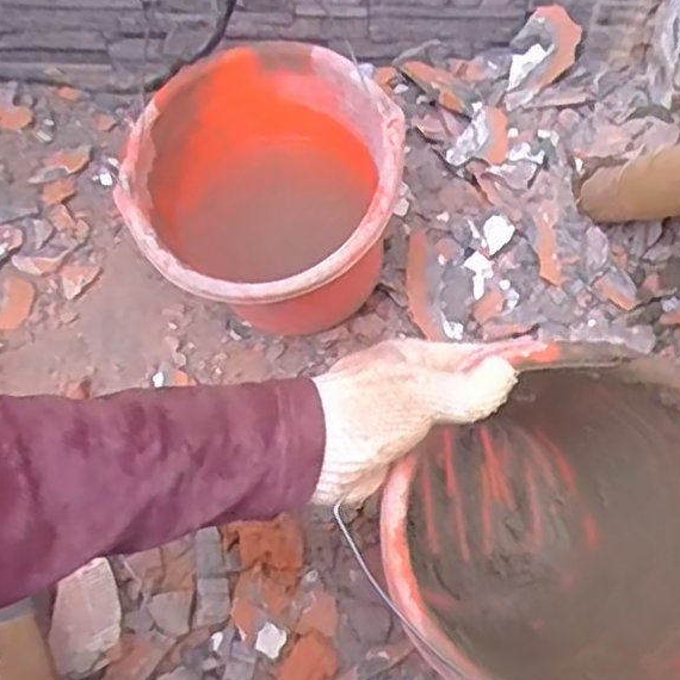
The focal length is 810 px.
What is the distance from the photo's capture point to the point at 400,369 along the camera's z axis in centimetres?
41.4

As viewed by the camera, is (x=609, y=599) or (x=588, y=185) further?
(x=588, y=185)

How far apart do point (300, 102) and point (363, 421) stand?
0.44 meters

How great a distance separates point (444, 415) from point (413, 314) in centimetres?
36.6

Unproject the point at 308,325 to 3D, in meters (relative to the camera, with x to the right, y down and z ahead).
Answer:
(-0.029, -0.014, 0.778)

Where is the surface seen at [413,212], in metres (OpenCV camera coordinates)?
(0.076, -0.130, 0.836)

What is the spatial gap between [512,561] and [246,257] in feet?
1.16

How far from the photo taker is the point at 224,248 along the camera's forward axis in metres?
0.74

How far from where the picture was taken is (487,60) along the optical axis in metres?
0.90

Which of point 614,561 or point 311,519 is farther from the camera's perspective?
point 311,519

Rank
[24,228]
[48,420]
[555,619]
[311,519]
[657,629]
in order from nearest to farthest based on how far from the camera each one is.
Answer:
[48,420], [657,629], [555,619], [311,519], [24,228]

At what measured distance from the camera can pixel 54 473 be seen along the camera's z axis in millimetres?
342

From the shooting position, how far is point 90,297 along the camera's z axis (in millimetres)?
808

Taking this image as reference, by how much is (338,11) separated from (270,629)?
62.0 cm

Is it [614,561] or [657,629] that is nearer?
[657,629]

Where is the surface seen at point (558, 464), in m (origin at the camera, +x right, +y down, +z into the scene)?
(0.172, 0.098, 0.624)

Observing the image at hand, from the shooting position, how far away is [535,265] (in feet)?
2.65

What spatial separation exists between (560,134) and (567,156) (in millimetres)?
28

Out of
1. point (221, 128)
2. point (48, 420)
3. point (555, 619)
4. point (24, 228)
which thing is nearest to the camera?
point (48, 420)

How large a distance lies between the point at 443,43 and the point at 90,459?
0.71 metres

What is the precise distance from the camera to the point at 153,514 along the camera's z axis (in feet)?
1.21

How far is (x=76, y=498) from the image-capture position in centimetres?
34.9

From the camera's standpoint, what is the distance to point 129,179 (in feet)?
2.21
